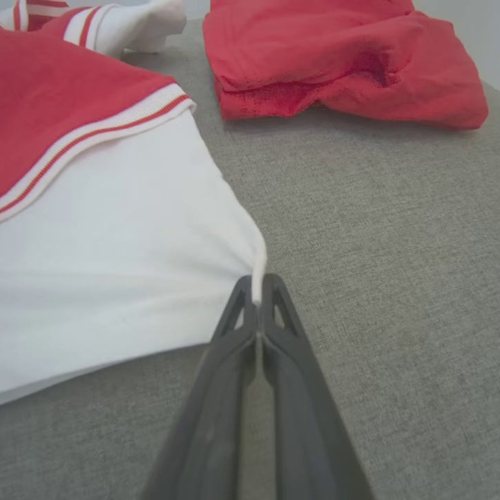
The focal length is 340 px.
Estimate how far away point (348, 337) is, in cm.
12.5
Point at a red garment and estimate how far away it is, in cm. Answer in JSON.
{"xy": [362, 56], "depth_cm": 16.6}
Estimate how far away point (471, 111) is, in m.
0.179
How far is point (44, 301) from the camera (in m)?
0.123
